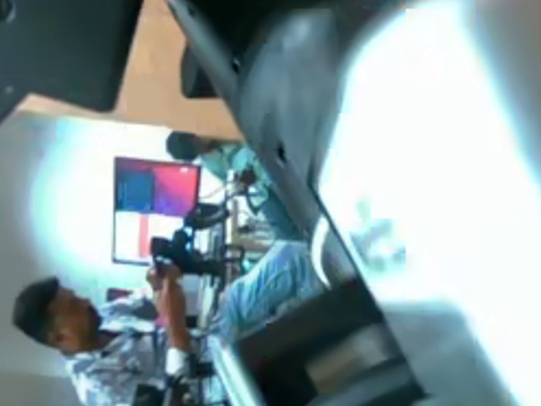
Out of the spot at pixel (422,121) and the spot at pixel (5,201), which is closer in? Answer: spot at pixel (422,121)
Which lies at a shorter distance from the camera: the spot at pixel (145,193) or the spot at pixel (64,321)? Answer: spot at pixel (64,321)
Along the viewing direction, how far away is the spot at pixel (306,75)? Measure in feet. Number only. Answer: 0.4
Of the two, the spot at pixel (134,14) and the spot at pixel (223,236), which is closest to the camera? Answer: spot at pixel (134,14)
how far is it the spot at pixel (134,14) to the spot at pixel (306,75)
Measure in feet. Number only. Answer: 0.1
